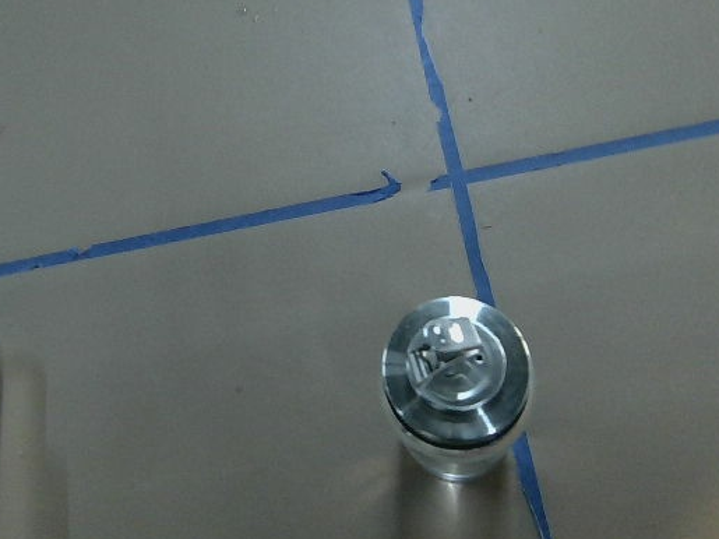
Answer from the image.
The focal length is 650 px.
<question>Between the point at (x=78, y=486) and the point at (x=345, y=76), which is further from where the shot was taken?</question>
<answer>The point at (x=345, y=76)</answer>
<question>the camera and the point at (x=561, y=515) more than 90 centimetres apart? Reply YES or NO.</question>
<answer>NO</answer>
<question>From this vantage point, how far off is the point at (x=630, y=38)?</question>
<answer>Roughly 45.2 centimetres</answer>
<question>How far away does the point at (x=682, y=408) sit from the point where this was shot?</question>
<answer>Roughly 36.9 centimetres</answer>
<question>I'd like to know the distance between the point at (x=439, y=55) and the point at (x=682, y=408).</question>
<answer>Roughly 27.9 centimetres</answer>
